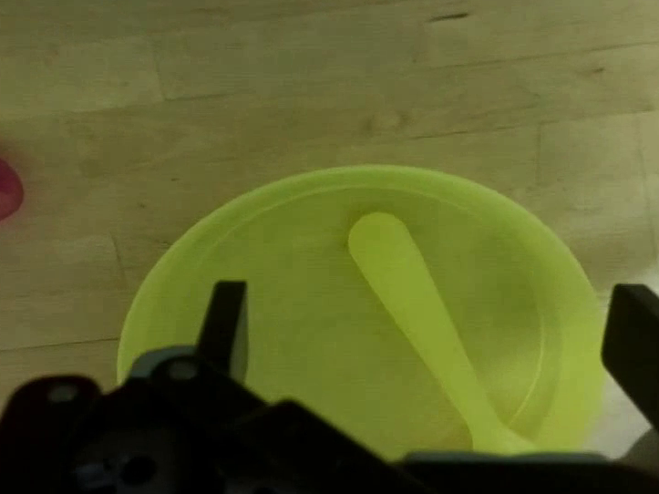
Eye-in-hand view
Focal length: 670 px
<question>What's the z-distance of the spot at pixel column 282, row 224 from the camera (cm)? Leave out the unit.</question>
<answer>24.5</answer>
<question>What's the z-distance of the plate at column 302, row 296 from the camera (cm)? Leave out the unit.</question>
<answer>26.0</answer>
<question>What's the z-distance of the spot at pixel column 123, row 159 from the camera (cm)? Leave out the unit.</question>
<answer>23.1</answer>
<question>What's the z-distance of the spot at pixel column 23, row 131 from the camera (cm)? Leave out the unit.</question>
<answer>22.5</answer>
